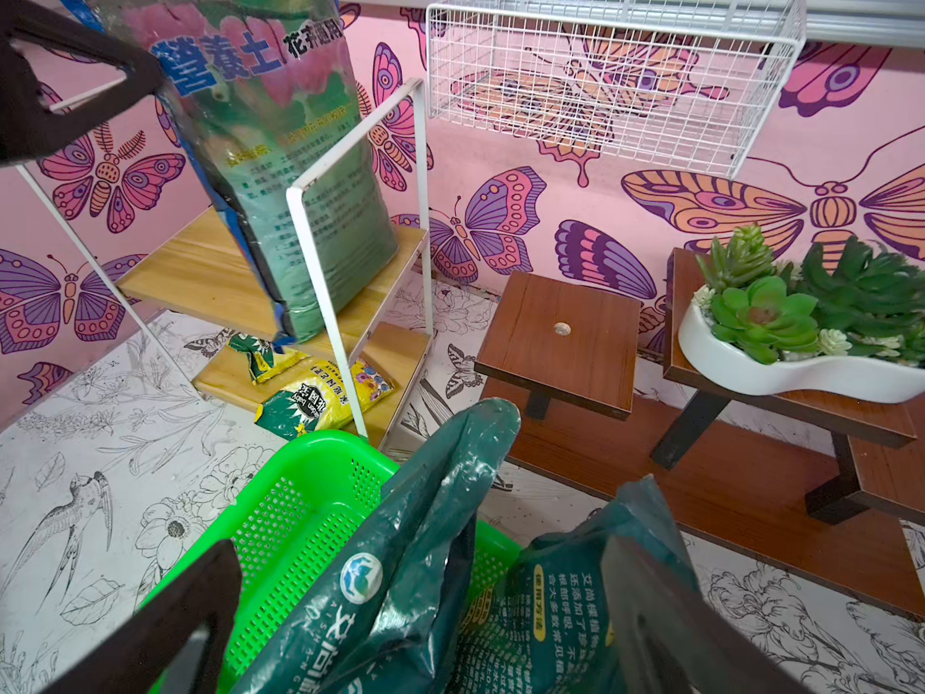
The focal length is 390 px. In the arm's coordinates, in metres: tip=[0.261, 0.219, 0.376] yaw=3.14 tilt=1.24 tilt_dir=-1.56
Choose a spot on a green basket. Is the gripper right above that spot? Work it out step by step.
Green basket: at (299, 516)
Where the gripper would land: (431, 632)
Error right in the image ≈ -0.153 m
Error up in the image ≈ 0.145 m
Image right, in the arm's axes = (cos(yaw), sin(yaw)) = (cos(3.14), sin(3.14)) = (-1.000, 0.002)
Image up, in the arm's axes = (-sin(yaw), cos(yaw)) = (-0.002, -1.000)
Move = error right × image right + error up × image up = -0.153 × (-1.000, 0.002) + 0.145 × (-0.002, -1.000) = (0.153, -0.145) m
Target = tip + move = (0.261, 0.219) + (0.153, -0.145) = (0.414, 0.074) m
Distance to move = √(0.153² + (-0.145)²) = 0.211 m
Lined up (within 0.02 m)? 0.211 ≥ 0.02, so no
